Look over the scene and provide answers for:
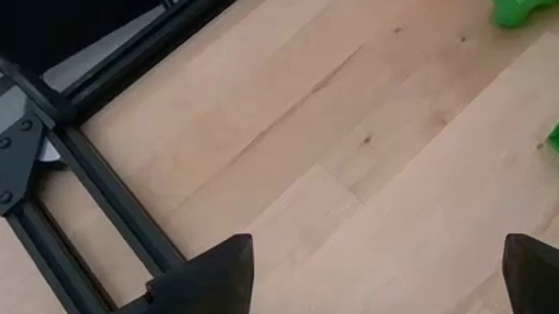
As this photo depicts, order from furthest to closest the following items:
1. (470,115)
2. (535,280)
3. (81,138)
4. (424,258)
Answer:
(81,138) > (470,115) > (424,258) > (535,280)

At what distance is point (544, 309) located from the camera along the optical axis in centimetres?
7.9

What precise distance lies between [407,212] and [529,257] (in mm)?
206

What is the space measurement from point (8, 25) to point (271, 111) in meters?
1.331

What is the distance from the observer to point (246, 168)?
0.327 meters

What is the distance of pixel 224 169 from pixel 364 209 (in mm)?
106

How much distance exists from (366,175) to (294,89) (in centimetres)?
9.1

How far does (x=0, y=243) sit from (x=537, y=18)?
438 mm

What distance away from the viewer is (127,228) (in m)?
0.307

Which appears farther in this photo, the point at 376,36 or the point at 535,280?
the point at 376,36

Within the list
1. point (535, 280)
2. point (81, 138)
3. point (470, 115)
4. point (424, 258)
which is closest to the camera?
point (535, 280)

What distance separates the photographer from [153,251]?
0.983ft

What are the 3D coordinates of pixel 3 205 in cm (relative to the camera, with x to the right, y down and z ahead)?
(-19.3, 3.5, 32.7)

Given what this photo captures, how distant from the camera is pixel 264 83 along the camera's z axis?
1.162 ft

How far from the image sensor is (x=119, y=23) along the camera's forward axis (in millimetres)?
1538

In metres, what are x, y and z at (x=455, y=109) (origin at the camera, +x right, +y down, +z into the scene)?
(0.127, -0.034, 0.311)

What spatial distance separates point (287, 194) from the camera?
1.022 feet

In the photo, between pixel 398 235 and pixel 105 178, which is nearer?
pixel 398 235

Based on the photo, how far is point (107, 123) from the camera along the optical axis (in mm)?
369

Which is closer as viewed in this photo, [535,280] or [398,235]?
[535,280]

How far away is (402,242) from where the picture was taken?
0.280 meters

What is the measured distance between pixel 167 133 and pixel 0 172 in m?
0.120

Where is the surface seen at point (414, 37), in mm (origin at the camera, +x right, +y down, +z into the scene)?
(106, -93, 343)
